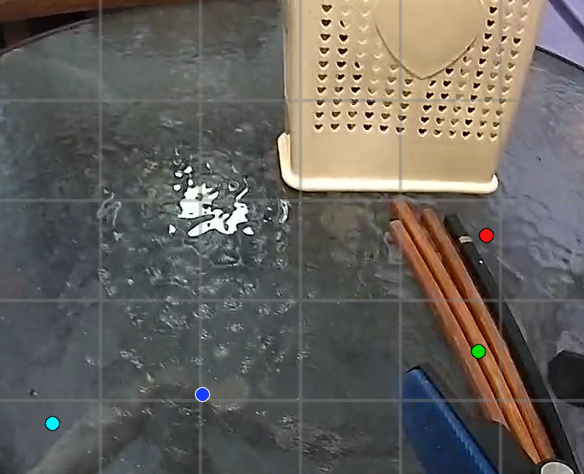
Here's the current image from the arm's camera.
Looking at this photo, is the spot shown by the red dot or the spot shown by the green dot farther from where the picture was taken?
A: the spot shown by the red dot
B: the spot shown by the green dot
A: the spot shown by the red dot
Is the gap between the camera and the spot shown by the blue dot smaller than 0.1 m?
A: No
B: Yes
A: No
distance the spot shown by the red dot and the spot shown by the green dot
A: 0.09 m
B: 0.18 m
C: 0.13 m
A: 0.09 m
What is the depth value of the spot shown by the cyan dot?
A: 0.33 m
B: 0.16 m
B: 0.16 m
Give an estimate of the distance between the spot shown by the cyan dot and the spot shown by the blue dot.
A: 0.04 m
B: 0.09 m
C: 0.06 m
C: 0.06 m
